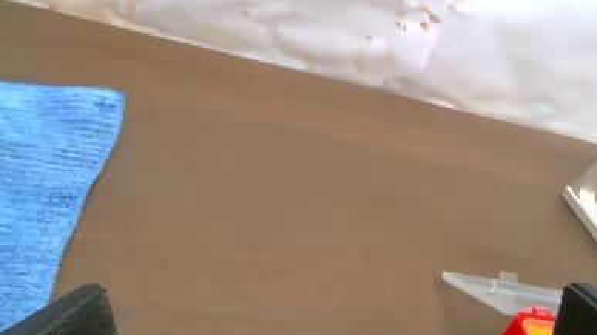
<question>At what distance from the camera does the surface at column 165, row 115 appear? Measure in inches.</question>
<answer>Roughly 17.7 inches.</answer>
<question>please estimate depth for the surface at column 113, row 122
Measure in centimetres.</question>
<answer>I'd estimate 40.4 centimetres.</answer>
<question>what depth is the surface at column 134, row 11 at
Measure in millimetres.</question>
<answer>Maybe 562 millimetres.</answer>
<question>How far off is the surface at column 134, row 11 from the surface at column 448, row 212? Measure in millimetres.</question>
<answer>~402 millimetres</answer>
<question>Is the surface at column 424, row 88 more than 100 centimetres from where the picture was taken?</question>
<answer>no</answer>
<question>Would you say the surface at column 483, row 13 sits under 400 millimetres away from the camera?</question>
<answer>no</answer>
